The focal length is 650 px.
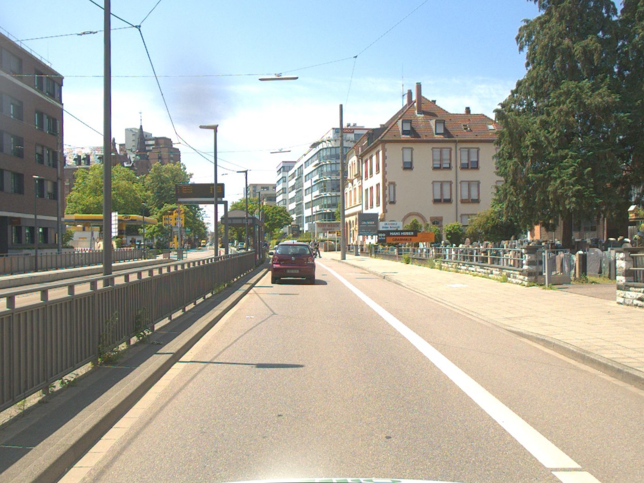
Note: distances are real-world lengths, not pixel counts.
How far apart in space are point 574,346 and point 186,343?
5.27 metres

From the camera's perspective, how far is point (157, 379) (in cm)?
682

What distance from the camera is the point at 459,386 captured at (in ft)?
22.2

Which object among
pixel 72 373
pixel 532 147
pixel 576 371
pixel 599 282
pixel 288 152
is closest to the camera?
pixel 72 373

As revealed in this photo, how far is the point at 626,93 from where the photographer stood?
2897cm

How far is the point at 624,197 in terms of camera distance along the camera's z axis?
2989cm

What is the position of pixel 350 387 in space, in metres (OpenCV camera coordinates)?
(0.29, 1.41, 6.61)

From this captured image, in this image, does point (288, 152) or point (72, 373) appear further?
point (288, 152)

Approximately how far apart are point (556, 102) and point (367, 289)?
40.1 feet

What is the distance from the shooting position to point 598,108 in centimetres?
2727

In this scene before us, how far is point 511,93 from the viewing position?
3069 centimetres

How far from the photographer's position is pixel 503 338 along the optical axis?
10233mm

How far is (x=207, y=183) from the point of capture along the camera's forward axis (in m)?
22.0

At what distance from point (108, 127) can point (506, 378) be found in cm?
557

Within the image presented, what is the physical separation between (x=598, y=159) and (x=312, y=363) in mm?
23061

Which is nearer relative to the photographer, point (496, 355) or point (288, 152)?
point (496, 355)

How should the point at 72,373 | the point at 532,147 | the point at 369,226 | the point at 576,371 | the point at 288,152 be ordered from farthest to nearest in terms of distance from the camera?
the point at 369,226
the point at 288,152
the point at 532,147
the point at 576,371
the point at 72,373

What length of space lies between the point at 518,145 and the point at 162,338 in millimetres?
21963

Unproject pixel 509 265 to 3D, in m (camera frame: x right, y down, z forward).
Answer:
(7.03, 0.87, 24.40)

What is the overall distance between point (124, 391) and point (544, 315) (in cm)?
916

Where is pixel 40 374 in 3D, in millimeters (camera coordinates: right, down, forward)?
(-2483, 1118, 5709)

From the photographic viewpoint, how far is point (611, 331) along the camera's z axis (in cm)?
998

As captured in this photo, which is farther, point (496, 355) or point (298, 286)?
point (298, 286)
